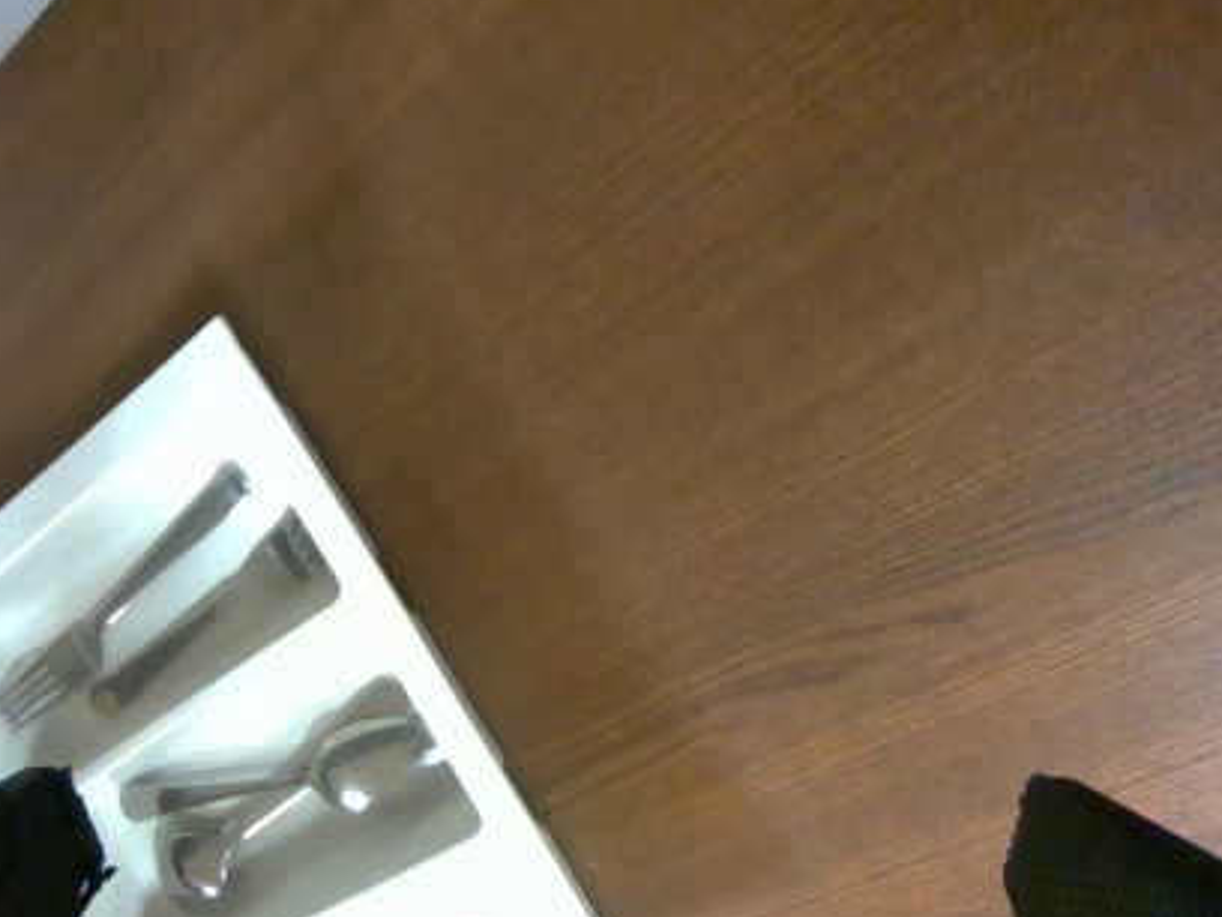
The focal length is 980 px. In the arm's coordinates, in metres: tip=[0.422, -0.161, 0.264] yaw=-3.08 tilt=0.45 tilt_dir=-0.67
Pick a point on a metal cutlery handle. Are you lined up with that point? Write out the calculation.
Metal cutlery handle: at (223, 492)
Where the gripper would land: (807, 468)
Error right in the picture ≈ -0.249 m
Error up in the picture ≈ -0.023 m
Picture right, in the arm's axes = (cos(yaw), sin(yaw)) = (cos(-3.08), sin(-3.08)) = (-0.998, -0.062)
Picture up, in the arm's axes = (-sin(yaw), cos(yaw)) = (0.062, -0.998)
Move = error right × picture right + error up × picture up = -0.249 × (-0.998, -0.062) + (-0.023) × (0.062, -0.998) = (0.247, 0.038) m
New position = tip + move = (0.422, -0.161) + (0.247, 0.038) = (0.669, -0.123) m
Length of the move = √(0.247² + 0.038²) = 0.250 m
Lined up (within 0.02 m)? 0.250 ≥ 0.02, so no
